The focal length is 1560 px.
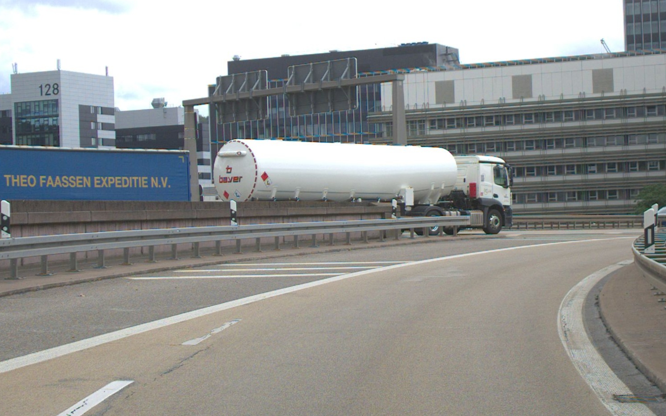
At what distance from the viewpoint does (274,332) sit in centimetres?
1695

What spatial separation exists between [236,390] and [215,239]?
20.6m

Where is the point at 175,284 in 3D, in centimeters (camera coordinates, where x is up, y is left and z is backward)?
(-121, 251, -2474)

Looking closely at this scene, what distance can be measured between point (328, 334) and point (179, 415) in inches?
241

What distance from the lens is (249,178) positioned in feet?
169

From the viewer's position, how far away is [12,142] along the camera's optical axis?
205 feet

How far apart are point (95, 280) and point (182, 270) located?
436 centimetres

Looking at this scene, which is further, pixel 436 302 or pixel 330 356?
pixel 436 302

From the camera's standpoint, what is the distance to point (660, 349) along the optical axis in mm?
14681

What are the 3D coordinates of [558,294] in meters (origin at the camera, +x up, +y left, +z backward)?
(-1.33, -3.48, -24.05)

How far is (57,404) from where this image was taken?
10943 mm

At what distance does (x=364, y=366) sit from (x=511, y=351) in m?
2.19

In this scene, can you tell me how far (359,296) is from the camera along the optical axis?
22.8m

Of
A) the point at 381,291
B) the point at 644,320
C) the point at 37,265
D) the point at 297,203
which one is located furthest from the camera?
the point at 297,203

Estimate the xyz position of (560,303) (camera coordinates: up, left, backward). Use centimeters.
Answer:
(-134, -320, -2190)

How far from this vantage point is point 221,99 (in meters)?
79.6

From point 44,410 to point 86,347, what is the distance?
4.17 m

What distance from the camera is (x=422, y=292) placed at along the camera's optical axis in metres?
24.0

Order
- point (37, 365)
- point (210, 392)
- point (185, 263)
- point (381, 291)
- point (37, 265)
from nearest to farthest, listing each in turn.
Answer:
point (210, 392)
point (37, 365)
point (381, 291)
point (37, 265)
point (185, 263)

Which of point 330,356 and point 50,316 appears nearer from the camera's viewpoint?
point 330,356

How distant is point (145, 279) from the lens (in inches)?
1017

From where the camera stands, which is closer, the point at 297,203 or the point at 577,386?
the point at 577,386

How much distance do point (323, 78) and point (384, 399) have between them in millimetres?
63929
